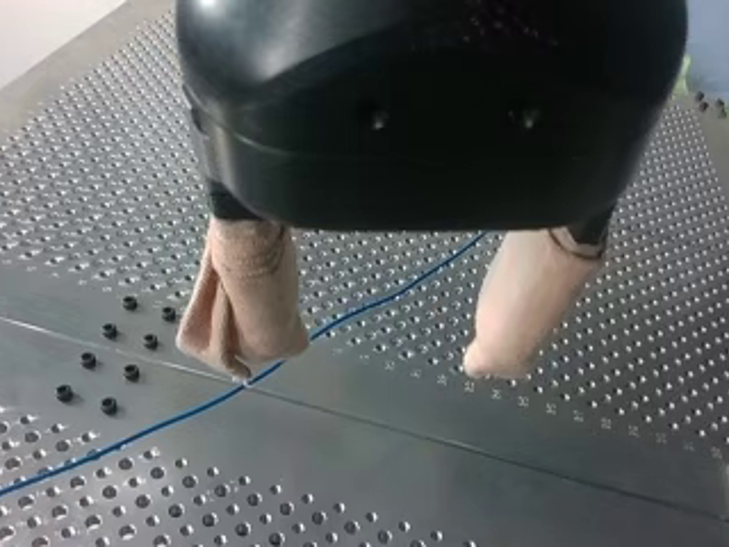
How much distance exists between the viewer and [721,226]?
2.389 ft

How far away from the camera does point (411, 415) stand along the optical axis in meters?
0.472

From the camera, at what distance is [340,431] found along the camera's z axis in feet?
1.485

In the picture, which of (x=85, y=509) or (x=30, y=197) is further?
(x=30, y=197)

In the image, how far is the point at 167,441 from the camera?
42.5 cm

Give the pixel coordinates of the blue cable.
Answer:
(149, 431)

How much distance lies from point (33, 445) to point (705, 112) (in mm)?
904

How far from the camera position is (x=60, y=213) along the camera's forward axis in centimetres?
57.4

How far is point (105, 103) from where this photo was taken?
28.32 inches

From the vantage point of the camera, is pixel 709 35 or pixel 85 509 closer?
pixel 85 509

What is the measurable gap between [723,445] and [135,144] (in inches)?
22.23

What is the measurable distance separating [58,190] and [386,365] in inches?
12.84

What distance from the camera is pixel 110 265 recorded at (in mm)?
536

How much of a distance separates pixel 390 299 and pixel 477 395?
11.0cm

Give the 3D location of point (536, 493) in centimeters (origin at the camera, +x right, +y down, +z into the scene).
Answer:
(11.0, 14.1, 44.2)

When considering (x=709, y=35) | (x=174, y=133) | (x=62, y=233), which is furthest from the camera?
(x=709, y=35)

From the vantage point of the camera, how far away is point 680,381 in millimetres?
544

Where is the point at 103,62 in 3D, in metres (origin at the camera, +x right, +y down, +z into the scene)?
(-0.294, -0.237, 0.784)
